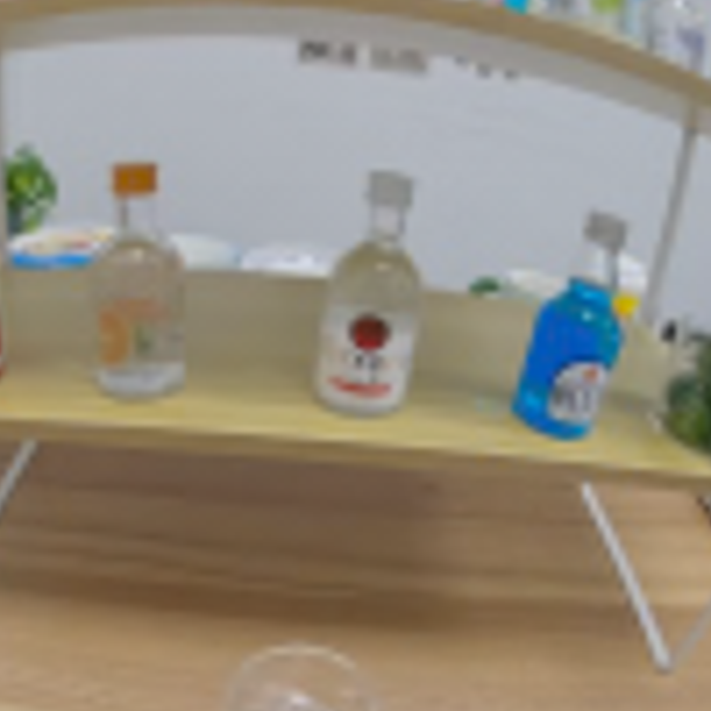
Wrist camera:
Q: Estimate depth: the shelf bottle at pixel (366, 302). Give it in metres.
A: 0.24 metres
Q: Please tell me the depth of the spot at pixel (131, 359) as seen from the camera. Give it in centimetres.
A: 24 centimetres
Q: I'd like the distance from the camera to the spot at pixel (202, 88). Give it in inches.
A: 72 inches
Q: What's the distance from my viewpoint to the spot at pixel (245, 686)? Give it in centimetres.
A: 23 centimetres
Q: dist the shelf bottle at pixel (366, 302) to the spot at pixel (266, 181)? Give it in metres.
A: 1.87 metres
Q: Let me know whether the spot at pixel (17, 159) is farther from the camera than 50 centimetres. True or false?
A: true
